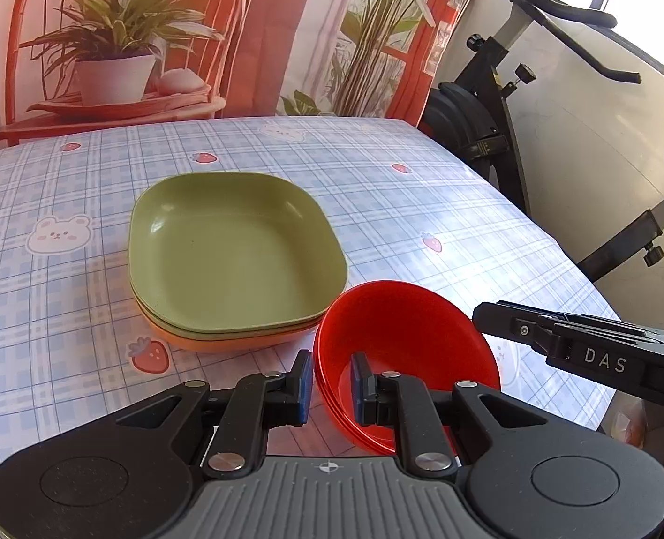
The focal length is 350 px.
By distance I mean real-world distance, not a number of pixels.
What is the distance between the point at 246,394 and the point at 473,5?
1392 mm

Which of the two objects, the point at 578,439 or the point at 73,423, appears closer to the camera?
the point at 578,439

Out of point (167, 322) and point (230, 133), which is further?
point (230, 133)

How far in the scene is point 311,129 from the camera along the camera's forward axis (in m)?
0.50

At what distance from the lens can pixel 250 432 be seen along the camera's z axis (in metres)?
0.07

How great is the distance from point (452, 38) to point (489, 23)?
16.9 cm

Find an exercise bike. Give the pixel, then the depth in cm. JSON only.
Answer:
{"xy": [501, 113], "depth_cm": 75.8}

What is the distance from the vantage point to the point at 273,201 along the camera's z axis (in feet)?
0.94

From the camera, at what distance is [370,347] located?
0.22 metres

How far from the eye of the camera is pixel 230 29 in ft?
1.59

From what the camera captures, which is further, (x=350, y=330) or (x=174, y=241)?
(x=174, y=241)

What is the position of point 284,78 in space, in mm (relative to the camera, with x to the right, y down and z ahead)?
(-94, -383, 627)

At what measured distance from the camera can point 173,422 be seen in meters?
0.07

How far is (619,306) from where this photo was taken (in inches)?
31.56

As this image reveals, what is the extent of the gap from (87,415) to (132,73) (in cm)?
53.7

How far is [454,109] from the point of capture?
84.8cm

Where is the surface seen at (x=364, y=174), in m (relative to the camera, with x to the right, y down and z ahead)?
(0.041, -0.122, 0.438)

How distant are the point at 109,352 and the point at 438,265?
30.5 centimetres
